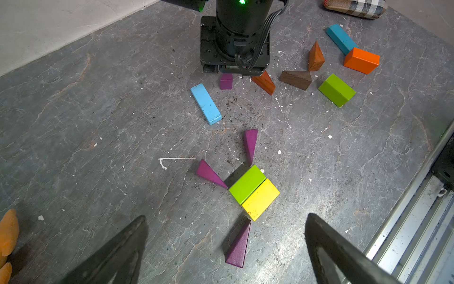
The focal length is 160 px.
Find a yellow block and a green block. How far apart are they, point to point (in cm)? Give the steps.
Yellow block: pixel (262, 197), depth ≈ 25.0 cm
Green block: pixel (334, 89), depth ≈ 32.7 cm
Offset in the image plane ≈ 24.7 cm
Depth offset = 32.7 - 25.0 = 7.7 cm
Distance = √(offset in the image plane² + depth offset²) = √(24.7² + 7.7²) = 25.9 cm
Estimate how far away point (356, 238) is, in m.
0.262
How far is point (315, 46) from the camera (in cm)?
37.0
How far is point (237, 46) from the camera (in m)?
0.194
